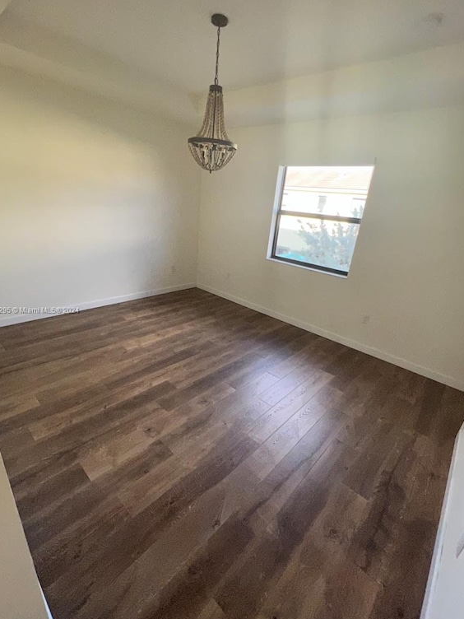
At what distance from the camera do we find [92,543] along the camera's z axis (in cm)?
139

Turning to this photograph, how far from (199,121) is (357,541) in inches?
187

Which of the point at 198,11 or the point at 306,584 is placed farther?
the point at 198,11

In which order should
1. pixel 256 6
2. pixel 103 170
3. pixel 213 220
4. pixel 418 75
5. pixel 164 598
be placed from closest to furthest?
pixel 164 598 → pixel 256 6 → pixel 418 75 → pixel 103 170 → pixel 213 220

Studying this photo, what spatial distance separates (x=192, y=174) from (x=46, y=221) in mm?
2268

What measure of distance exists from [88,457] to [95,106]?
3726 mm

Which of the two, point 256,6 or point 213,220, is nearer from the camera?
point 256,6

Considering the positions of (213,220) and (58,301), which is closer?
(58,301)

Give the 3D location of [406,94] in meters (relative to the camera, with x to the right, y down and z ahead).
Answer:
(1.52, -1.88, 2.46)

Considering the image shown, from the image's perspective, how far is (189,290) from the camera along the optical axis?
5090 mm

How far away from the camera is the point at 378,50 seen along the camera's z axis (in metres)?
2.21

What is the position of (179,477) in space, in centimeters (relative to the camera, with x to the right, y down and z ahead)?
(-32, 104, 174)

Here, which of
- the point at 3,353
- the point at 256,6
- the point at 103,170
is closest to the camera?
the point at 256,6

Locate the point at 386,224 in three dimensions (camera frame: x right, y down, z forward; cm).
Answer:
(168, -92, 305)

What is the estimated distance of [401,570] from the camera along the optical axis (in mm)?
1380

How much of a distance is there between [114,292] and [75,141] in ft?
6.35

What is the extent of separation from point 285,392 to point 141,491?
1444 mm

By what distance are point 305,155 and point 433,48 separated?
1.51 meters

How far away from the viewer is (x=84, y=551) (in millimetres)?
1358

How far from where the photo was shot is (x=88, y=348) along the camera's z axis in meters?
3.05

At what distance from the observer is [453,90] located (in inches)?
89.2

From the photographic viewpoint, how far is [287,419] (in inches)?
90.5

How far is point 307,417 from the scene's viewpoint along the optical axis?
2.33 meters
